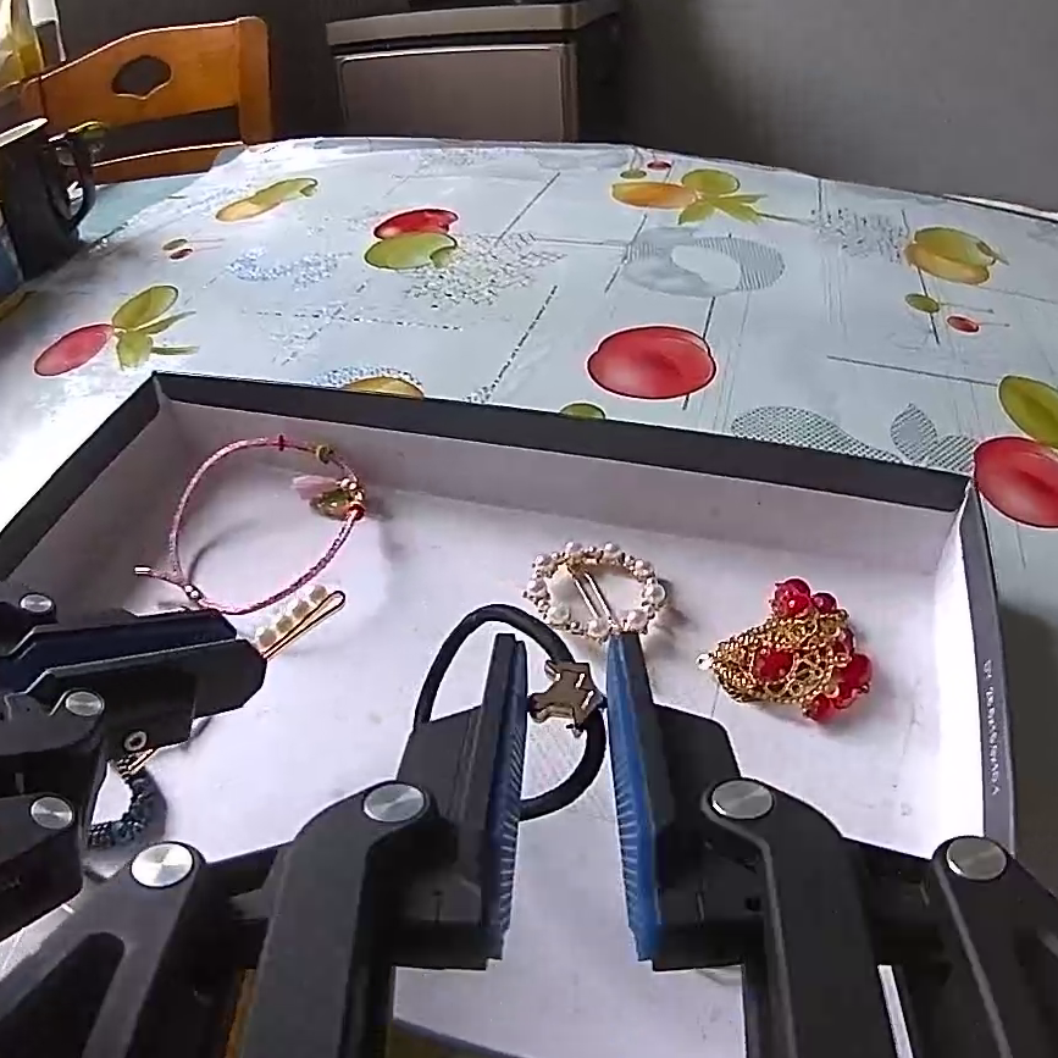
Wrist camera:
Query: Can the hand, opened 2cm, get around the pearl hairpin at (x=579, y=555)? (Y/N)
Result: N
